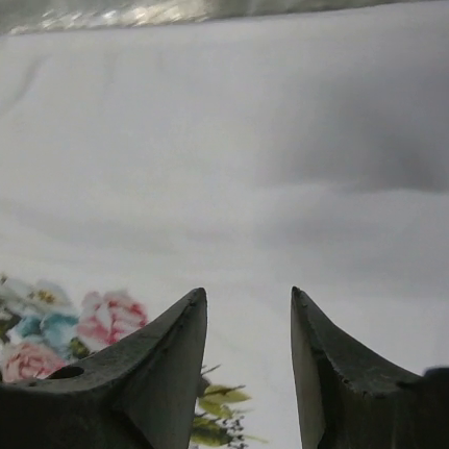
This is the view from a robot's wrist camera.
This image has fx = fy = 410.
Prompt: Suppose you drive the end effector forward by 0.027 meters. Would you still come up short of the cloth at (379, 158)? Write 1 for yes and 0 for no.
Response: 1

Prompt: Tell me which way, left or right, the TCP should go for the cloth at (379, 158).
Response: right

